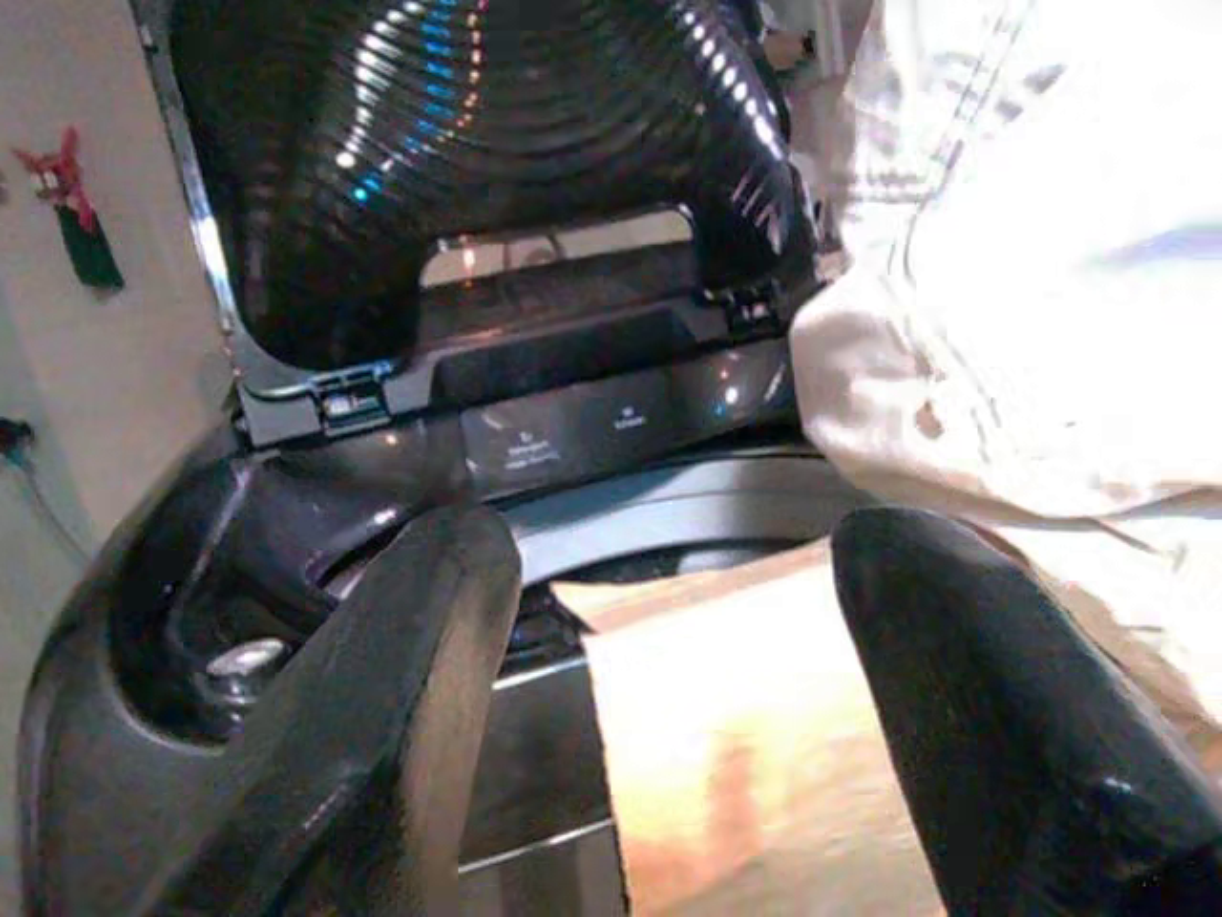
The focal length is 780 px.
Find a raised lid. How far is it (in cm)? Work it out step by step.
Position in the image: (480, 155)
Opposite edges: (208, 195), (762, 75)
Apparent size = sqrt((762 - 208)^2 + (195 - 75)^2) = 567 px
True size: about 38.5 cm
Depth = focal length * true size / apparent size = 780 * 38.5 / 567 = 53.0 cm
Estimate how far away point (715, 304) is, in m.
0.64
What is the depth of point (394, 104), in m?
0.49
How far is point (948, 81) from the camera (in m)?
0.25
